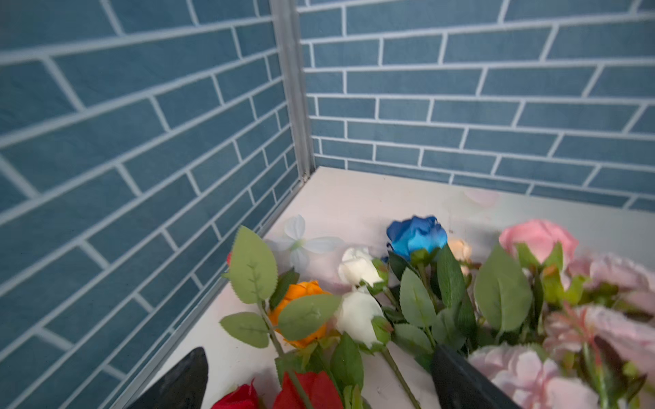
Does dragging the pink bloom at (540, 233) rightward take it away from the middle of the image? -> yes
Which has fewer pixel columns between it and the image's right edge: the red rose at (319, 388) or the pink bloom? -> the pink bloom
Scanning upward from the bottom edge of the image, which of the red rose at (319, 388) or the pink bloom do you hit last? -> the pink bloom
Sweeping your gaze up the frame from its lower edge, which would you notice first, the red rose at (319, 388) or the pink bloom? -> the red rose
